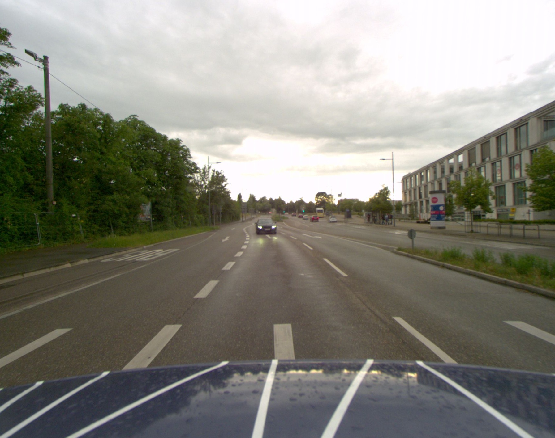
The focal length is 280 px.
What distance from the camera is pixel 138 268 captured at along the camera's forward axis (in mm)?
10296

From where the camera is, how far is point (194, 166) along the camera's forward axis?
131 ft

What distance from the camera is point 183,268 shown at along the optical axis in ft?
31.9

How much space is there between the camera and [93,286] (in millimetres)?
7648

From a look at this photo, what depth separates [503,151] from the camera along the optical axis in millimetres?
44817

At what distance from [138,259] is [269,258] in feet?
20.1

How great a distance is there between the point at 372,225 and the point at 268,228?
2400cm

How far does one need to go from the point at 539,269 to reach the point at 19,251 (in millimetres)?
20209

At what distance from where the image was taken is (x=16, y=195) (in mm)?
15710

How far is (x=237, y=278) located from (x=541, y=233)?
82.2ft

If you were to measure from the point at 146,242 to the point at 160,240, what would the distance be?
1.79m

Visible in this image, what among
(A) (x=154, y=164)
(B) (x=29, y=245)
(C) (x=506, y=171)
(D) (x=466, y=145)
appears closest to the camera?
(B) (x=29, y=245)

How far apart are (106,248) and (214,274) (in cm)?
1022

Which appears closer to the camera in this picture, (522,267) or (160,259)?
(522,267)

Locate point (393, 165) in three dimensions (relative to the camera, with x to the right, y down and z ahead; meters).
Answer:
(15.82, -7.25, 38.47)

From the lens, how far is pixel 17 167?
14829mm

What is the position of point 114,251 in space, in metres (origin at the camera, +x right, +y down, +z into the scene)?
(-8.00, 1.61, 13.73)

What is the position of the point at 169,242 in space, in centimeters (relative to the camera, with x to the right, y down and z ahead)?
(-785, 171, 2031)

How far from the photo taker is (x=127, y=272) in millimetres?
9492

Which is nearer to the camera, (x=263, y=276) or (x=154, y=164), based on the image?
(x=263, y=276)

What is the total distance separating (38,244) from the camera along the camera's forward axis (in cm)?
1524

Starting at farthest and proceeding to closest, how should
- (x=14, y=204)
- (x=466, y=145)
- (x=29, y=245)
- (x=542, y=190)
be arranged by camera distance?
1. (x=466, y=145)
2. (x=542, y=190)
3. (x=29, y=245)
4. (x=14, y=204)
